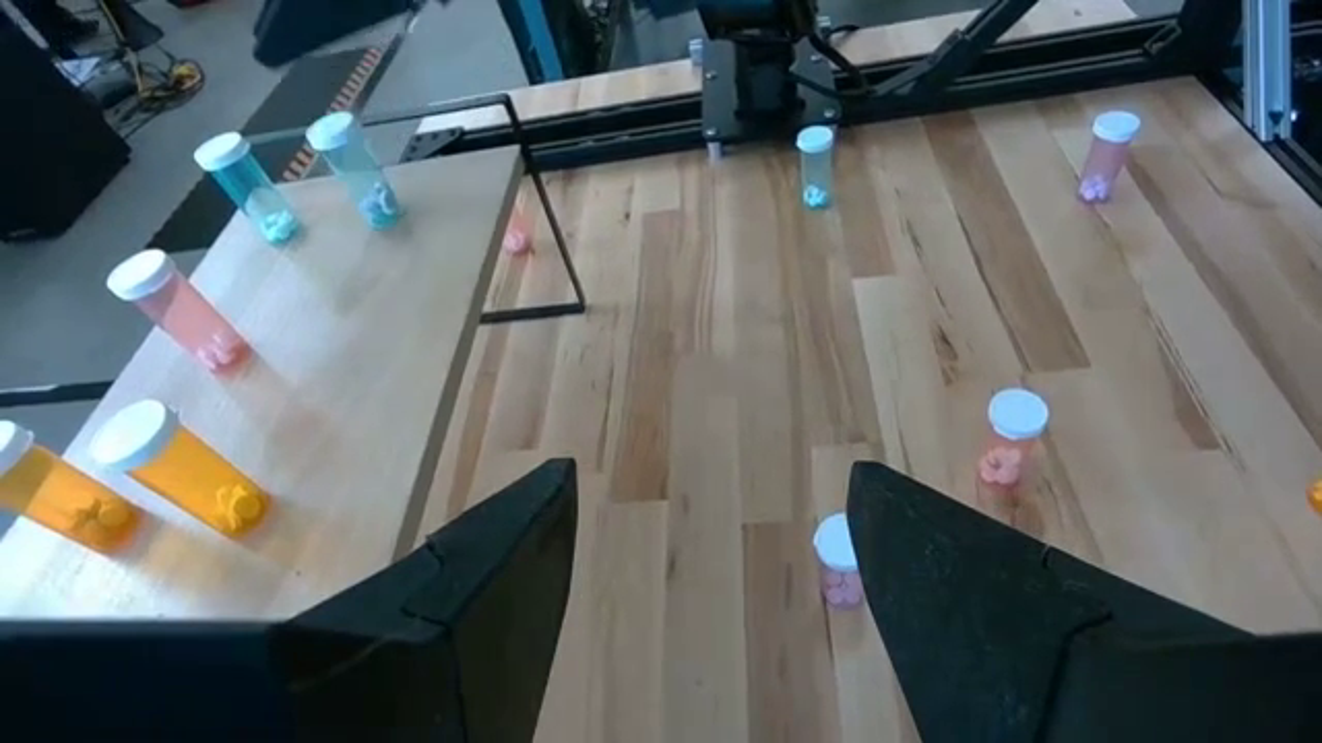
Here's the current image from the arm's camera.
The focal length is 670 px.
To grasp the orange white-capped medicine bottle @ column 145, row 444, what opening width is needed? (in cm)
Approx. 2.4 centimeters.
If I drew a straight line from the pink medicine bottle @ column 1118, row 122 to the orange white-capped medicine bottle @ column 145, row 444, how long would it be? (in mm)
Approx. 574 millimeters.
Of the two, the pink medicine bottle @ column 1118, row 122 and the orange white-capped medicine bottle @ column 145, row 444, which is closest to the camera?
The orange white-capped medicine bottle.
